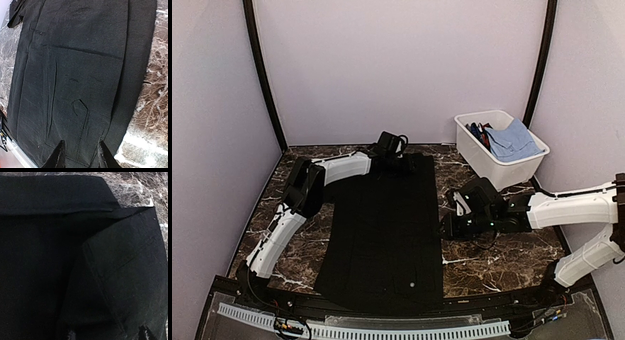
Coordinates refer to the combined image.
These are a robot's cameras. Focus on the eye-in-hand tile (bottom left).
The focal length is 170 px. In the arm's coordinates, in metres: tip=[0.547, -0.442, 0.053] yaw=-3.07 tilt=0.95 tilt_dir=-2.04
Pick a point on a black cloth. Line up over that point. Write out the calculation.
Black cloth: pixel (122, 261)
Spot straight below the gripper: (100, 332)
Gap right in the picture ≈ 0.011 m
Gap up in the picture ≈ 0.048 m
Picture right, in the arm's axes = (cos(yaw), sin(yaw)) = (cos(-3.07), sin(-3.07)) = (-0.997, -0.072)
Picture up, in the arm's axes = (-sin(yaw), cos(yaw)) = (0.072, -0.997)
Move = gap right * picture right + gap up * picture up = 0.011 * (-0.997, -0.072) + 0.048 * (0.072, -0.997) = (-0.008, -0.049) m
New position = tip + move = (0.547, -0.442) + (-0.008, -0.049) = (0.539, -0.491) m
Length of the move = sqrt((-0.008)^2 + (-0.049)^2) = 0.050 m
Lined up before moving (within 0.02 m)? 0.050 >= 0.02, so no
